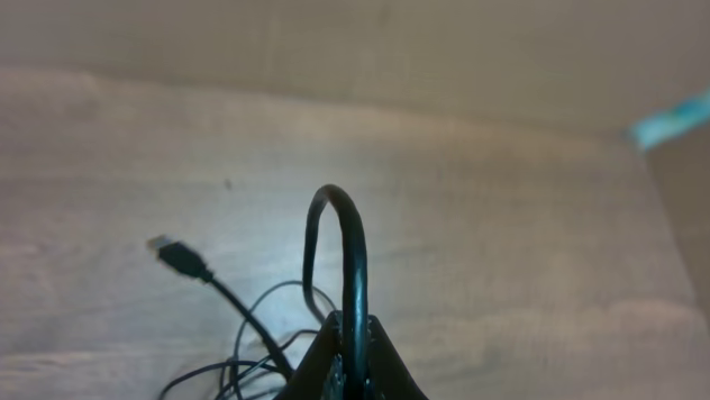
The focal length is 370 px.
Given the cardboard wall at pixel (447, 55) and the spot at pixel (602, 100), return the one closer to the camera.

the cardboard wall at pixel (447, 55)

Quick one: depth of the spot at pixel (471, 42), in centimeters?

53.7 centimeters

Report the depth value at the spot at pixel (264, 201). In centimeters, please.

53.6 centimeters

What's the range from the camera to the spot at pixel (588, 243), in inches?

27.8 inches

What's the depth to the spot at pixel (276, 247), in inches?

20.4 inches

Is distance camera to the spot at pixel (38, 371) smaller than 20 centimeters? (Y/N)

N

